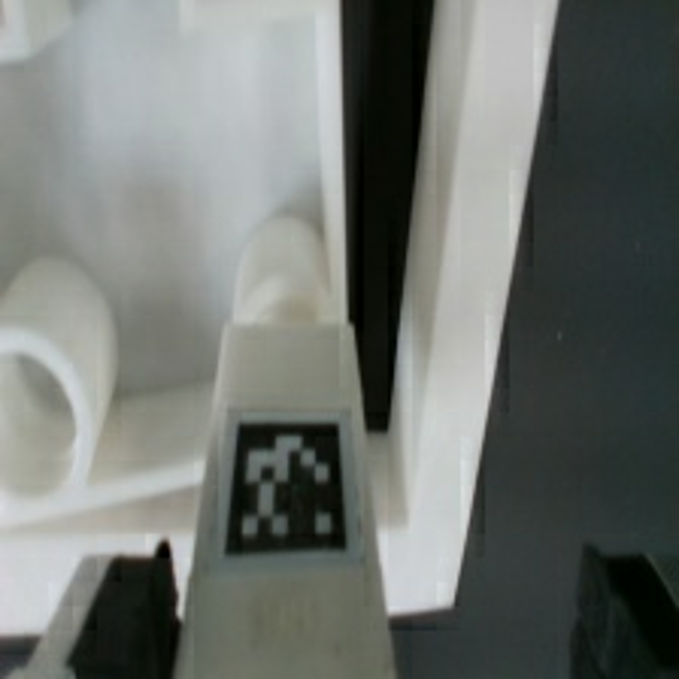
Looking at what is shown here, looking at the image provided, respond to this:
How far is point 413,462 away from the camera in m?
0.149

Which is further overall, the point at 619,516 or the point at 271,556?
the point at 619,516

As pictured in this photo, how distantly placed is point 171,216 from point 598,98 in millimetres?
136

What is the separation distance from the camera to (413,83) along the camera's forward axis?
0.144 m

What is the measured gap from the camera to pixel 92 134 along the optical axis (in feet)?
0.442

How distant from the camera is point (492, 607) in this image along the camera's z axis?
0.208 metres

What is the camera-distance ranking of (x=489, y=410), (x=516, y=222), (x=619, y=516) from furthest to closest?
1. (x=619, y=516)
2. (x=489, y=410)
3. (x=516, y=222)

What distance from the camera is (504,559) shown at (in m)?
0.202

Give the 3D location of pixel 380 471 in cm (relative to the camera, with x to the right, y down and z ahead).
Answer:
(1.2, 2.7, 16.6)

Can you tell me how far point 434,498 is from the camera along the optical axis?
151 mm

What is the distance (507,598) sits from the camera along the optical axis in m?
0.208

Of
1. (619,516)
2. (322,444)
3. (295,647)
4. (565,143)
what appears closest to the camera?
(295,647)

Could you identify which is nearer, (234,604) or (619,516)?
(234,604)

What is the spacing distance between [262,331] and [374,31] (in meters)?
0.063

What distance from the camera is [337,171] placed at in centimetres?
13.0

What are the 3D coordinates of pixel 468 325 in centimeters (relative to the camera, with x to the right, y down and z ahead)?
(3.5, -0.1, 13.6)

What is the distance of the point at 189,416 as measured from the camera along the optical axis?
0.150 meters

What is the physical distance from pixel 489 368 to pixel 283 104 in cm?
7.5

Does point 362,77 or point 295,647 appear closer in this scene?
point 295,647

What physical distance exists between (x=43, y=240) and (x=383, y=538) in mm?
113

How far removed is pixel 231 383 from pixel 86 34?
2.87 inches

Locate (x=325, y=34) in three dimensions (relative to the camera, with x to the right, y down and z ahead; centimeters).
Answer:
(-0.4, -4.0, 11.4)

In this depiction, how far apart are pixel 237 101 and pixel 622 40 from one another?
12.0 cm
